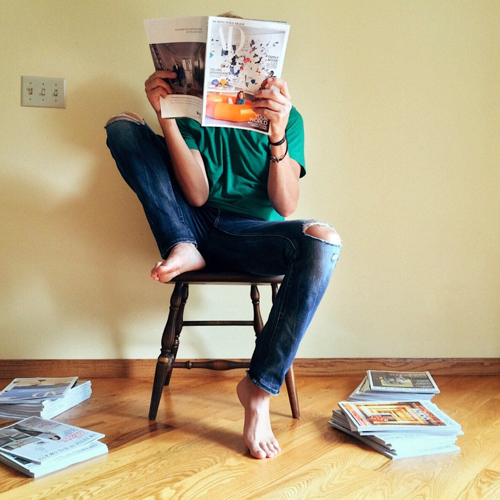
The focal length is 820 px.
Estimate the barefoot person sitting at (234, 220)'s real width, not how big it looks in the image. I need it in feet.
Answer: Approximately 1.4 ft.
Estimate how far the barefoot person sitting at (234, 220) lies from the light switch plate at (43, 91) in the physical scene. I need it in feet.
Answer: Approximately 3.0 ft.
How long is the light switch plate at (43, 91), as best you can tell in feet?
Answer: Approximately 0.5 ft.
